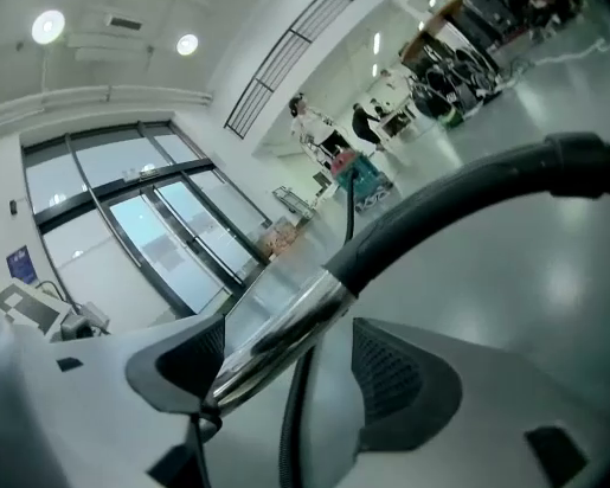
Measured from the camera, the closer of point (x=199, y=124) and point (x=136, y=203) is point (x=136, y=203).
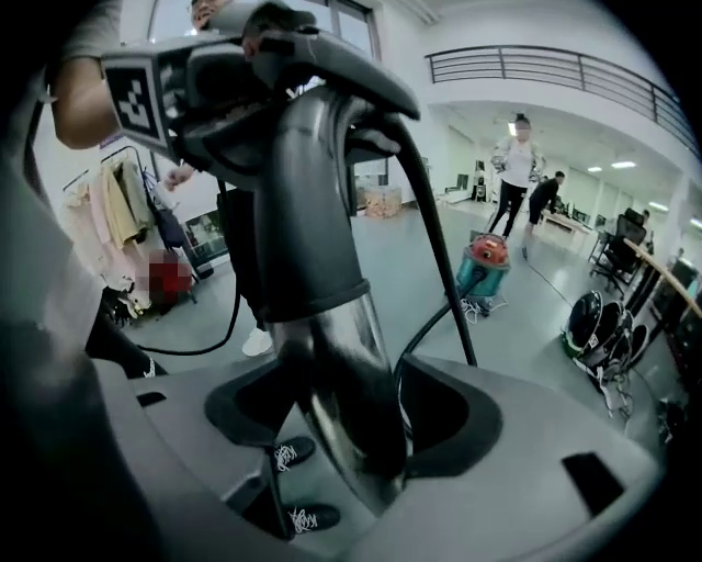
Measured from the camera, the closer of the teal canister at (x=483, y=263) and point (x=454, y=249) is the teal canister at (x=483, y=263).
